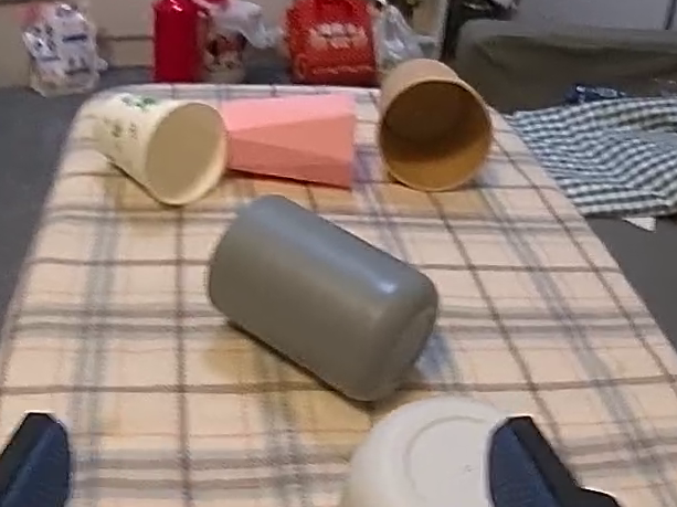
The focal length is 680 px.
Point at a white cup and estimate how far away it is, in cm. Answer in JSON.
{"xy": [170, 146], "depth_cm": 44.5}
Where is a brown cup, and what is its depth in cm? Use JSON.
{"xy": [434, 126], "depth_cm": 55.2}
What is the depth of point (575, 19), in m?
1.807
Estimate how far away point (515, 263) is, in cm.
43.8
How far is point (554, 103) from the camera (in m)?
1.145
